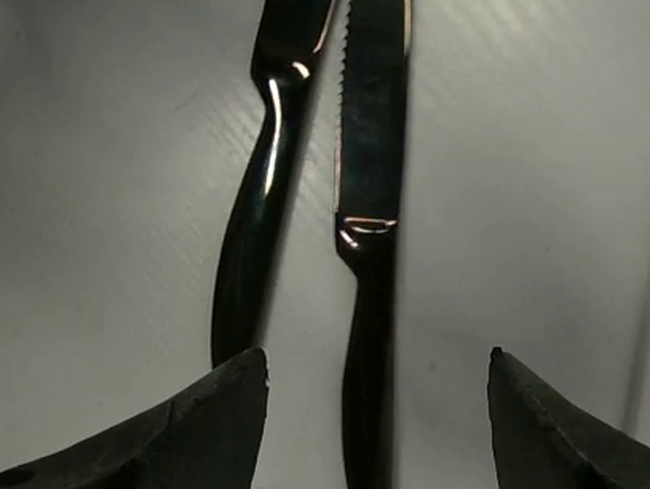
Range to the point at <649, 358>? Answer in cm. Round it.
The camera is 18 centimeters from the point at <649, 358>.

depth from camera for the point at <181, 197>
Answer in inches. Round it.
Looks like 8 inches.

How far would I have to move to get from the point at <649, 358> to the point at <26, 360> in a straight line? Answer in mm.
Around 205 millimeters.

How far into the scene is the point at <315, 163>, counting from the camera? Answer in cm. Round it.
Roughly 19 centimeters from the viewpoint.

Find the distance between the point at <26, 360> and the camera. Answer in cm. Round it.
Around 22 centimeters.

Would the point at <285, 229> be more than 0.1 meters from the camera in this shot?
Yes

